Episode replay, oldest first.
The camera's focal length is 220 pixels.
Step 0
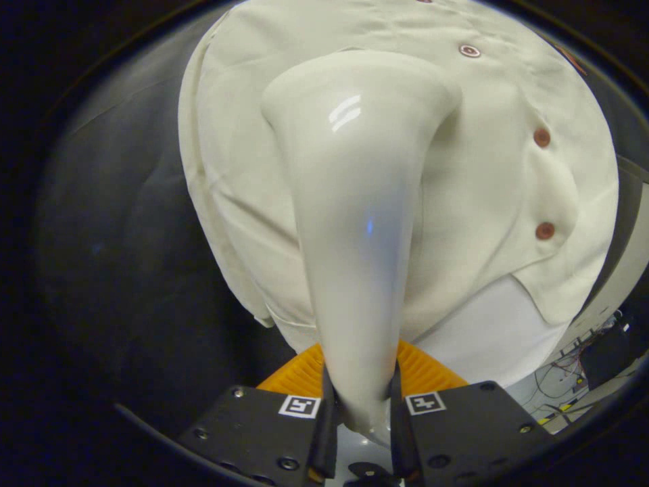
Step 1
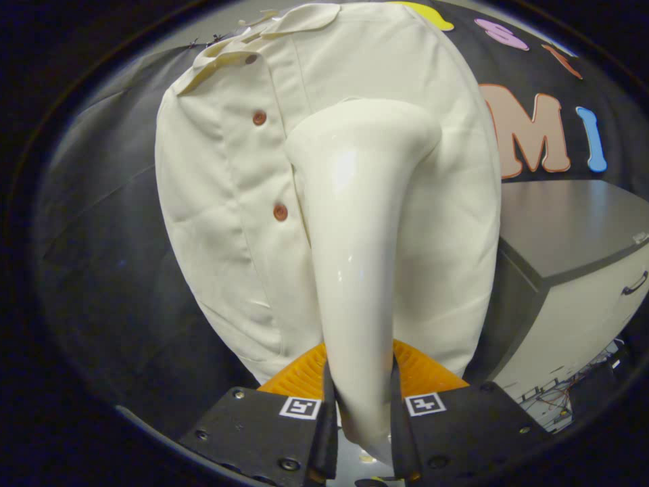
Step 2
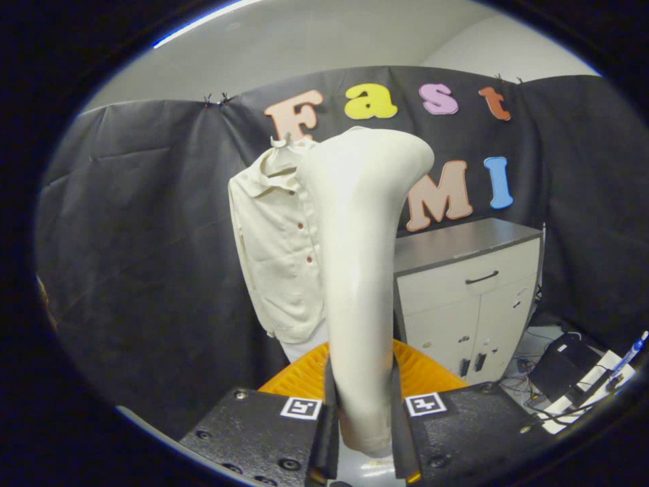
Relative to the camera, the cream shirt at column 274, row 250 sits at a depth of 11 inches.
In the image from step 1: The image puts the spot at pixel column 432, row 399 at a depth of 2 inches.
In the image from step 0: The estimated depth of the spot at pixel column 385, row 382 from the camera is 3 inches.
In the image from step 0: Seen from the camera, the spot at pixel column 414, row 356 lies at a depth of 4 inches.
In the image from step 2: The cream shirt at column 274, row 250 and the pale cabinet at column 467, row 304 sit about 11 inches from each other.
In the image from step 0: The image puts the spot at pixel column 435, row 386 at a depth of 3 inches.
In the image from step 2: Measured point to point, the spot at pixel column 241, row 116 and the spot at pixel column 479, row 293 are 24 inches apart.
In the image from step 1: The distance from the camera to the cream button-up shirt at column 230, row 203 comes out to 4 inches.
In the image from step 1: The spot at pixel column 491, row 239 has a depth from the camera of 3 inches.
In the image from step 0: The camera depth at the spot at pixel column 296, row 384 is 3 inches.
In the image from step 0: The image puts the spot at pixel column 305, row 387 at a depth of 3 inches.
